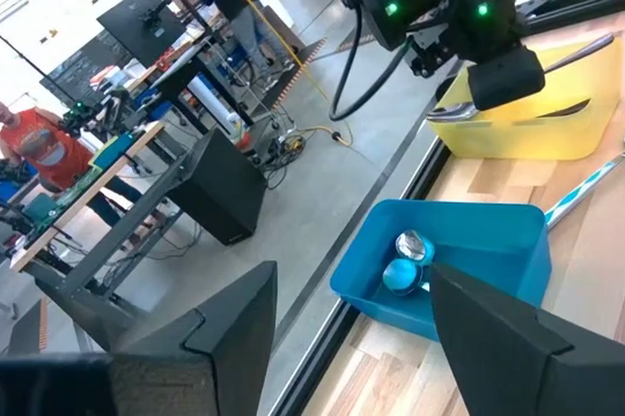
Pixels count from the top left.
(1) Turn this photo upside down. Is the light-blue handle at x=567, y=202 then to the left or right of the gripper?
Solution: left
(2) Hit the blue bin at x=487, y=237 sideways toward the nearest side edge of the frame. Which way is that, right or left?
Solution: right
